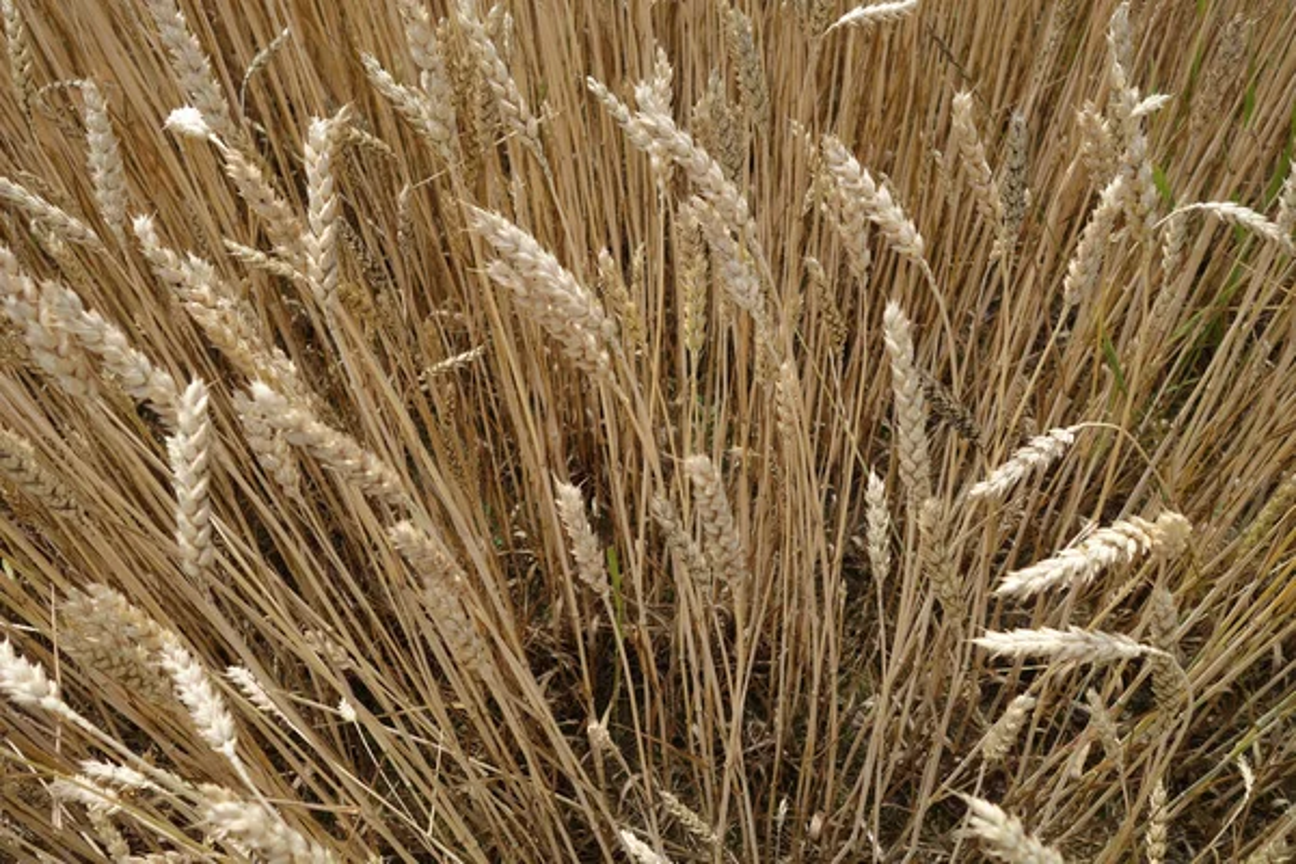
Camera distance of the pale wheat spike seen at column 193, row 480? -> 0.60 m.
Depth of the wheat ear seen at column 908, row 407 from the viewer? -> 0.68 m.
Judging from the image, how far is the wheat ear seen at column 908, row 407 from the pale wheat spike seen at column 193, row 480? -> 0.30 m.
